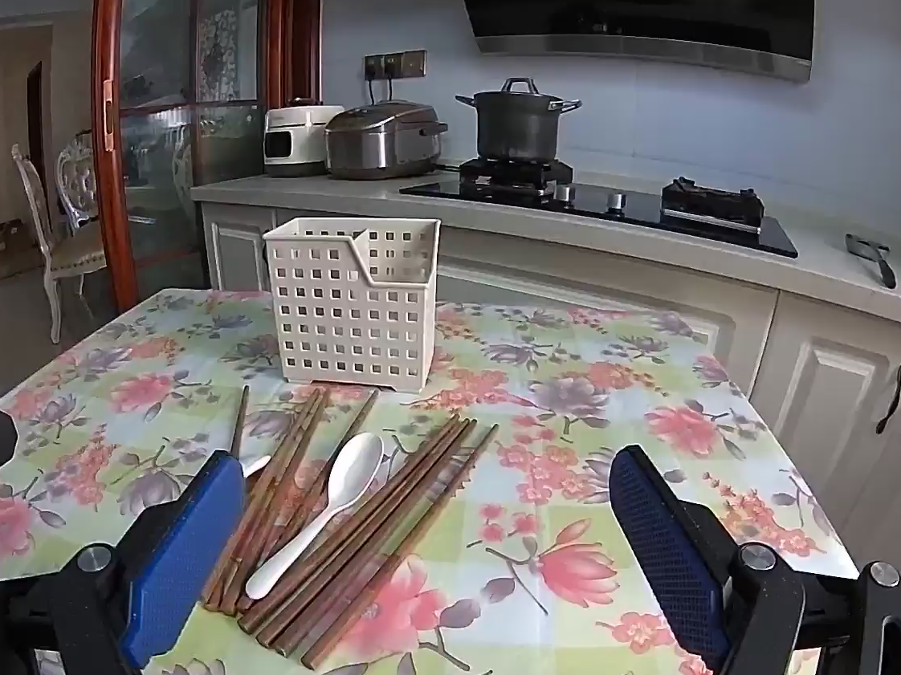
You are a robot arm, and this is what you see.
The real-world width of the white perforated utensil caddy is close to 14.7 cm.
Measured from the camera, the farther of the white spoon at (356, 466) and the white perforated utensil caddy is the white perforated utensil caddy.
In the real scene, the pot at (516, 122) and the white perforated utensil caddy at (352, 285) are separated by 75.3 cm, point to point.
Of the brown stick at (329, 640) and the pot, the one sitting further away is the pot.
